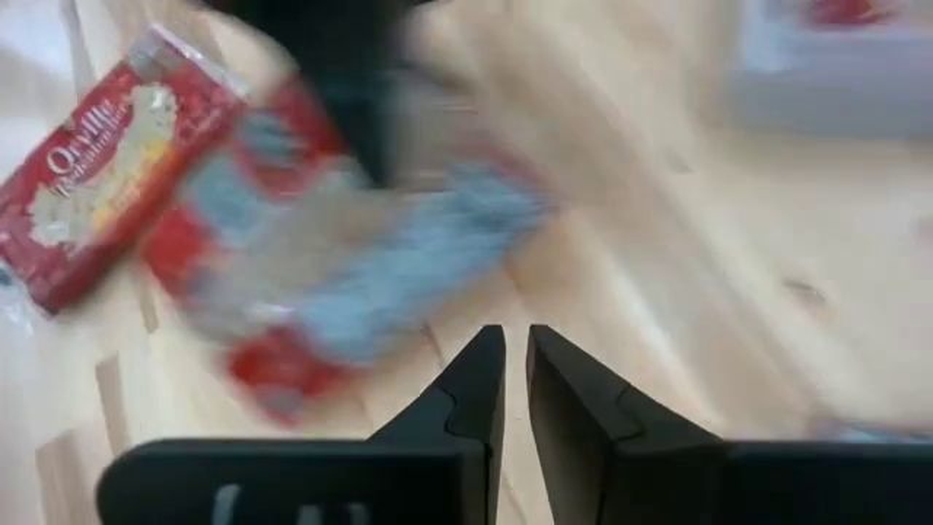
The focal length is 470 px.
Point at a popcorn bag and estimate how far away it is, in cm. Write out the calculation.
Location: (89, 188)
Opposite edges: (13, 272), (206, 60)
Size in the image = sqrt((206 - 13)^2 + (272 - 60)^2) = 287 px
Real size: about 17.0 cm
Distance = focal length * real size / size in the image = 470 * 17.0 / 287 = 27.8 cm
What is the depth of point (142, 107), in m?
0.291
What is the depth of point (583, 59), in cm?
24.4
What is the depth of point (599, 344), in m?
0.203
